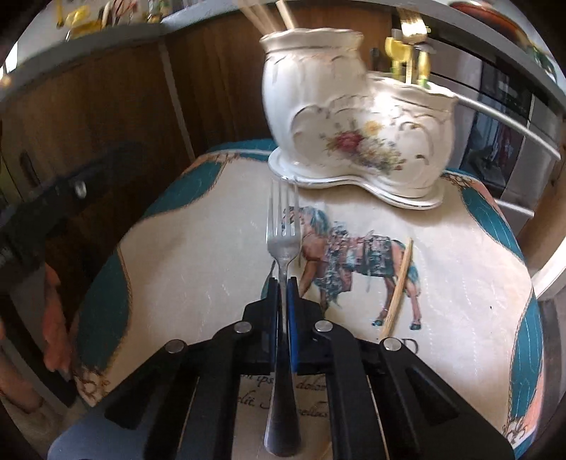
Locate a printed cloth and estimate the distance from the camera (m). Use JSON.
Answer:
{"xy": [198, 248], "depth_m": 0.177}

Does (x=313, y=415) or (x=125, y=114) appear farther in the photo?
(x=125, y=114)

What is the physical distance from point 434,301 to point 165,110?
57.3 centimetres

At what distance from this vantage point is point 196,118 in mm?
453

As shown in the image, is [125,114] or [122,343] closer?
[122,343]

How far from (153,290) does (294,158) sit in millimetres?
167

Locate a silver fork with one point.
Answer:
(283, 244)

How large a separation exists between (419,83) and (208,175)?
0.255 m

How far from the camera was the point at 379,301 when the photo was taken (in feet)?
0.426

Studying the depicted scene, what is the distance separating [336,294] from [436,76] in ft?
1.439

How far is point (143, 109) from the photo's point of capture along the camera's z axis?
0.335 metres

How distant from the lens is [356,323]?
4.81 inches

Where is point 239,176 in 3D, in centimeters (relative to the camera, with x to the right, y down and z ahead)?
(-4.7, -6.4, 24.2)

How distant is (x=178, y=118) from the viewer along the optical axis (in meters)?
0.445

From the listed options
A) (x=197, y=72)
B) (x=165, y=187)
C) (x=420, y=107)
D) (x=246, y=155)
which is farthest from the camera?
(x=165, y=187)

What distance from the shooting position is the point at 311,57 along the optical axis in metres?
0.116

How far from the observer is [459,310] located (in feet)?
0.360

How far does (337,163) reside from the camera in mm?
181

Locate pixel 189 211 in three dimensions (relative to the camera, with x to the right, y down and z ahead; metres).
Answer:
(-0.094, -0.021, 0.211)
